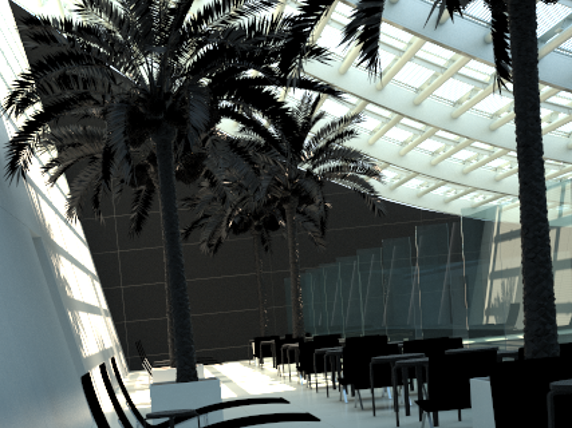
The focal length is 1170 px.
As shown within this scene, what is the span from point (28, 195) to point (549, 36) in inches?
395

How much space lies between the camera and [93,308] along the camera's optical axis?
30289 mm

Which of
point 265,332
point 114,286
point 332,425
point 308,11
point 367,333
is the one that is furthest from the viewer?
point 114,286

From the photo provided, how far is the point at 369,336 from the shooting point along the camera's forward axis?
913 inches

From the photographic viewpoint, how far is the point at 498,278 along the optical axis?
16.7 meters

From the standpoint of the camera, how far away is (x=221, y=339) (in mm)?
41375

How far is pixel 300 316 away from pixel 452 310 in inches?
434

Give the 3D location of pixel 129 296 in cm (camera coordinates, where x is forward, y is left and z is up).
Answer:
(4117, 544, -277)

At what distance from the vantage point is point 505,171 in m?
35.0

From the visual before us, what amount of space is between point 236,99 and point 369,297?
914cm

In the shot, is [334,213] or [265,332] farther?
[334,213]

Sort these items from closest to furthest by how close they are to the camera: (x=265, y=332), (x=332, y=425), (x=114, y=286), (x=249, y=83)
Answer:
(x=332, y=425), (x=249, y=83), (x=265, y=332), (x=114, y=286)

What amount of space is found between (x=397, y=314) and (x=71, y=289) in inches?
265

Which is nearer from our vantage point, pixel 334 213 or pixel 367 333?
pixel 367 333

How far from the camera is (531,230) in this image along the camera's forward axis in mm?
11521

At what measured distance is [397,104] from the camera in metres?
29.7

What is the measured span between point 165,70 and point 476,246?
517 cm

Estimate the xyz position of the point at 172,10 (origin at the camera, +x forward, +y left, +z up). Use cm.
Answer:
(1634, 153, 263)

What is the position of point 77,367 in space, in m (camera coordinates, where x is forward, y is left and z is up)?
(20.37, 3.65, -2.61)

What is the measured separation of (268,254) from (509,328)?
1008 inches

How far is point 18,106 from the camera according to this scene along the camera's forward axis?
1667 cm

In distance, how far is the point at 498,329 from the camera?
54.7ft

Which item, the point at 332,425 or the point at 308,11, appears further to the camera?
the point at 332,425
